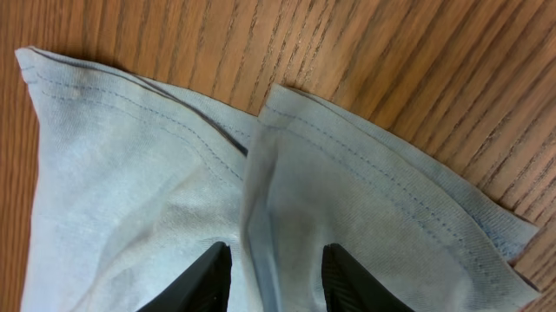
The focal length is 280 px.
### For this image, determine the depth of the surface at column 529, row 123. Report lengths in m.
0.098 meters

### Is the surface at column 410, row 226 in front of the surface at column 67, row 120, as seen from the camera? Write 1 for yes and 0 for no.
1

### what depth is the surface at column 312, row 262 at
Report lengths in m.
0.134 meters

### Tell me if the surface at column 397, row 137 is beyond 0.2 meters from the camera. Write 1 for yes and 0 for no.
0

